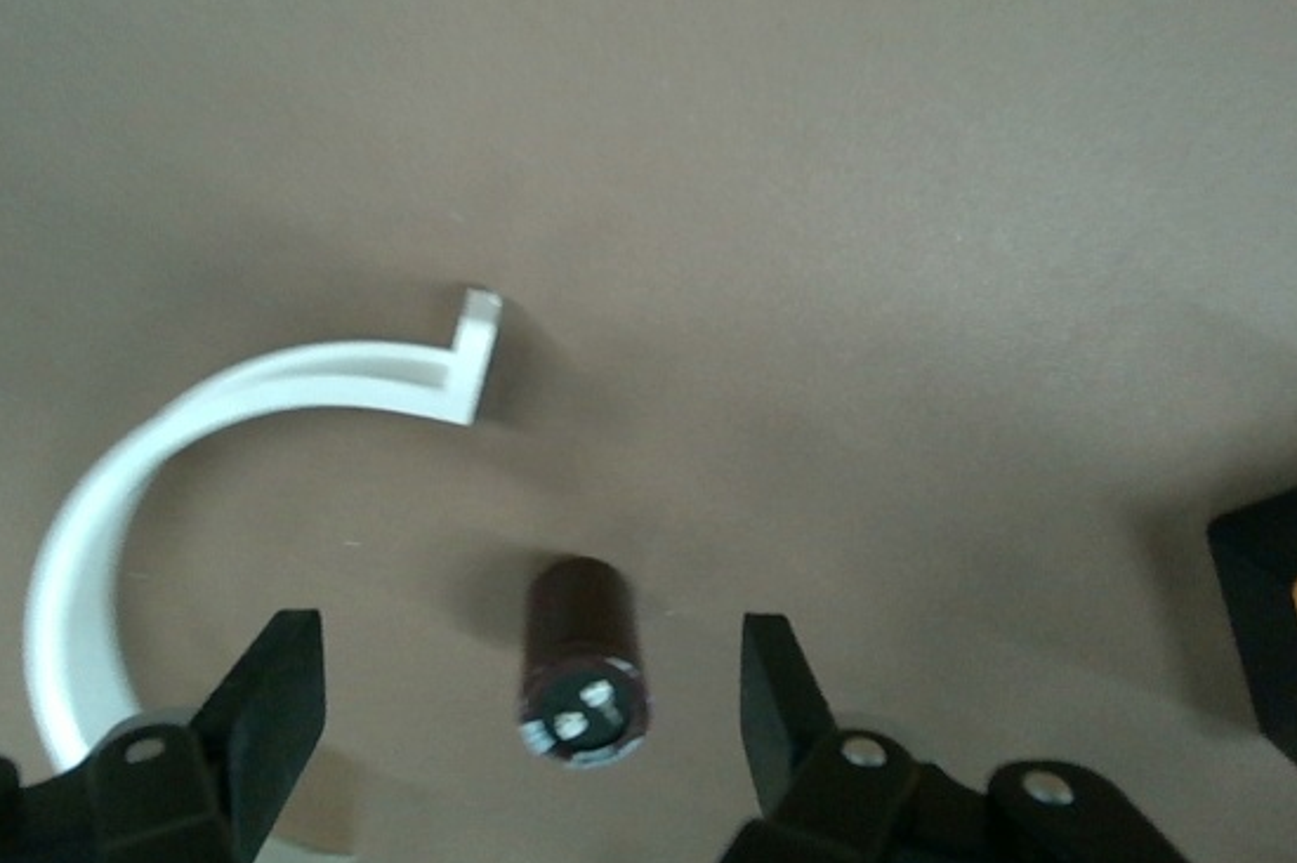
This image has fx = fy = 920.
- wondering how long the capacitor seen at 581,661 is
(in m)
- 0.053 m.
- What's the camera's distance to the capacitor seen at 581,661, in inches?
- 7.9 in.
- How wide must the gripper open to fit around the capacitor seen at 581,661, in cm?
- 2.8 cm.
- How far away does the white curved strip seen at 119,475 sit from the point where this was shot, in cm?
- 21.1 cm.
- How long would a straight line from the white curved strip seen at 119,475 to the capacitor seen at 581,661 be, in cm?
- 11.5 cm.
